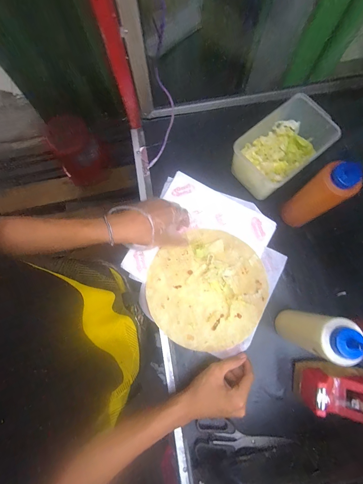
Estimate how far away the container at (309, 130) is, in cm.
53.6
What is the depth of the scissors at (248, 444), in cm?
44.6
